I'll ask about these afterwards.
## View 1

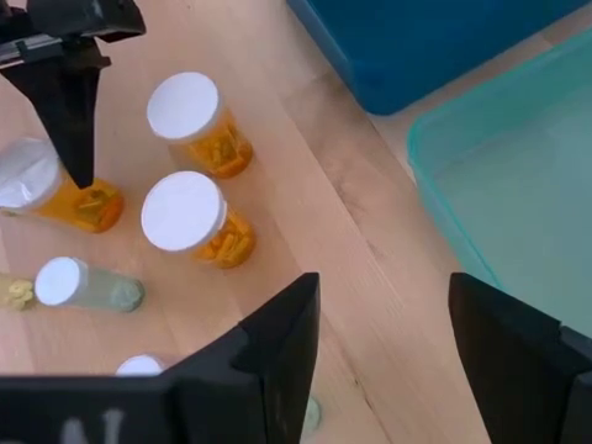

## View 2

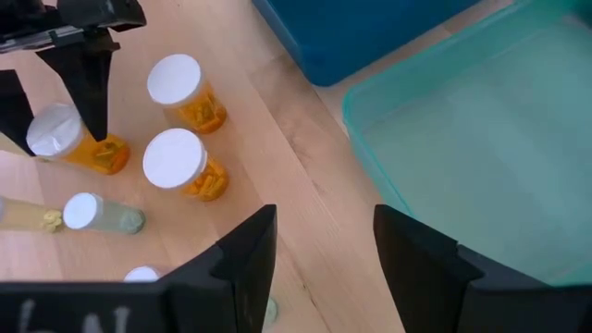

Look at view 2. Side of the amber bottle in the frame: left.
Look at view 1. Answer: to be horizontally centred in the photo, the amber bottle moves right.
